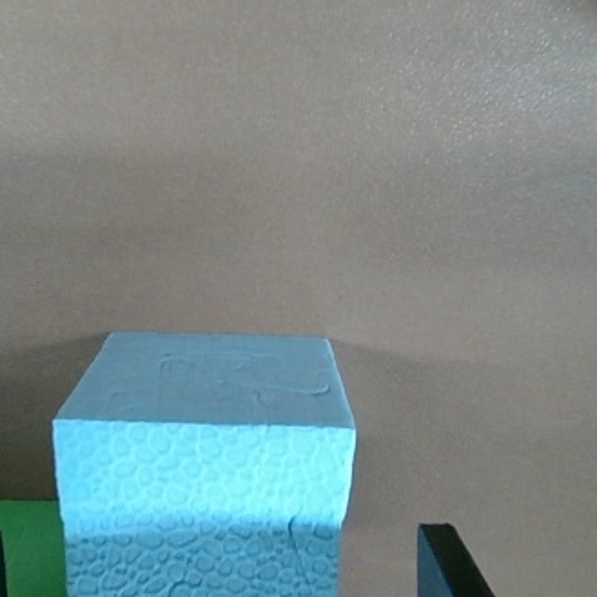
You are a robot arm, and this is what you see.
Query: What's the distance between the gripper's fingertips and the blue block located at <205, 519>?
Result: approx. 2.9 cm
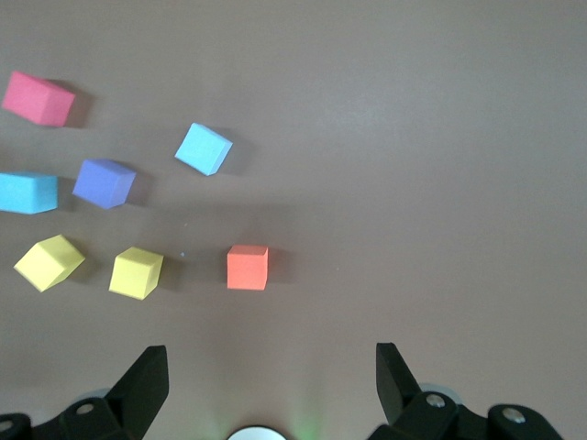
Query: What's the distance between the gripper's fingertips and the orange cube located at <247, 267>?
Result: approx. 43.0 cm
